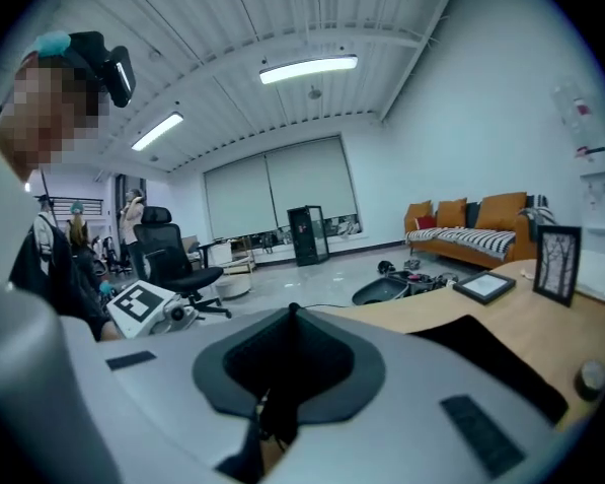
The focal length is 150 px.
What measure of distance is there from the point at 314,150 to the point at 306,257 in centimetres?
219.6

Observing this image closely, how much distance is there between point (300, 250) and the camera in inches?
107.65

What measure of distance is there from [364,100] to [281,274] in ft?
11.389

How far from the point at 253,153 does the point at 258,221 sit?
5.004ft

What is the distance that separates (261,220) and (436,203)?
3.173 meters

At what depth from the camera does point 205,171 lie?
125.36 inches

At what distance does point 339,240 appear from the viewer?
2.935 metres

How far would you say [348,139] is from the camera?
8.705 ft

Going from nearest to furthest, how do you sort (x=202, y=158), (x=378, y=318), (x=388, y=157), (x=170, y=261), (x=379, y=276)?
(x=378, y=318) < (x=170, y=261) < (x=379, y=276) < (x=388, y=157) < (x=202, y=158)

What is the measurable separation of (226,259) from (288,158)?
2454 mm

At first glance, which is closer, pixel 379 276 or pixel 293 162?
pixel 379 276

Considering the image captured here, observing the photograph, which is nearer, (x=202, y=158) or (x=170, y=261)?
(x=170, y=261)

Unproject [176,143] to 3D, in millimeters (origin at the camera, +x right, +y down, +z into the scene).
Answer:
(-2522, -1979, 2200)

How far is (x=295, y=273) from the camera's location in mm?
2367

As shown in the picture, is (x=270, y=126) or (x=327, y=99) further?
(x=270, y=126)

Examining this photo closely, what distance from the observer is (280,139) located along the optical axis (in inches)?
109.13

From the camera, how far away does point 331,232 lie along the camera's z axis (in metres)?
3.042

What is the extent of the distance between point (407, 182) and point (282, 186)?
97.11 inches

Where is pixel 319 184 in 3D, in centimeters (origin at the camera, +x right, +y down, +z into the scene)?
(35.4, -117.2, 298.4)

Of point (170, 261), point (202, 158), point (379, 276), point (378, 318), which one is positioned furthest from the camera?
point (202, 158)

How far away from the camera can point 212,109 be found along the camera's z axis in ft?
5.629

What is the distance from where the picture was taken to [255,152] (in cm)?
296.6

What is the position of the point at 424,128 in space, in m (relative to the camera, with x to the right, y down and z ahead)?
(1.804, -1.641, 1.596)
